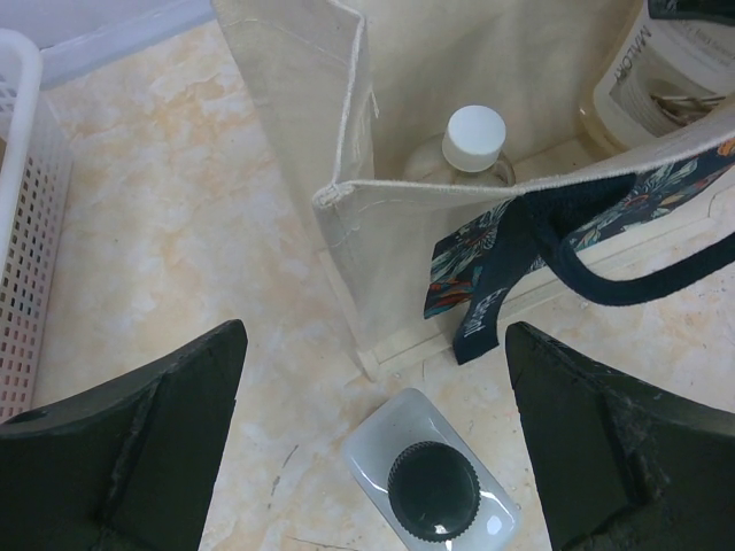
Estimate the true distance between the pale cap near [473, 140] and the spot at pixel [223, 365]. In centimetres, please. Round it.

approx. 16 centimetres

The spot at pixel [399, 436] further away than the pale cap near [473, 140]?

no

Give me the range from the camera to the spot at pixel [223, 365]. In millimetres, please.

approx. 130 millimetres

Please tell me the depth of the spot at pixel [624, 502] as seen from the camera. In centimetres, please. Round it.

approx. 8 centimetres

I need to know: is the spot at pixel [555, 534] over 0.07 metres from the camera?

yes

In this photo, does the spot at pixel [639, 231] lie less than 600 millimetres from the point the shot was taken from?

yes

